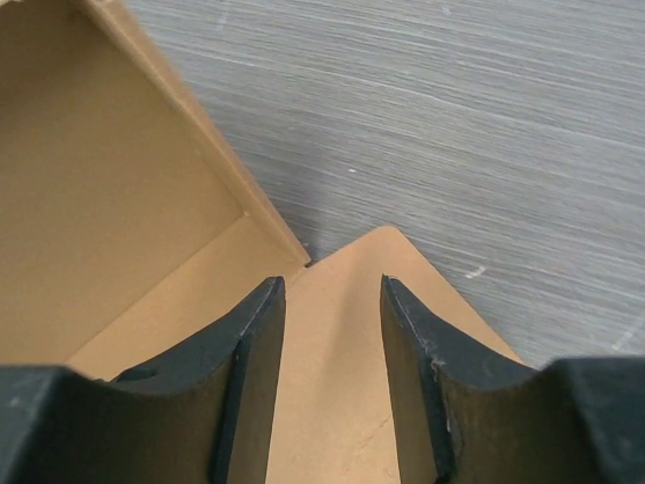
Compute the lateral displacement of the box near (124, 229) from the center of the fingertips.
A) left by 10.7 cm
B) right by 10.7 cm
A)
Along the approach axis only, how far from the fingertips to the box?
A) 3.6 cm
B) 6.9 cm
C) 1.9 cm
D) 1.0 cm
B)
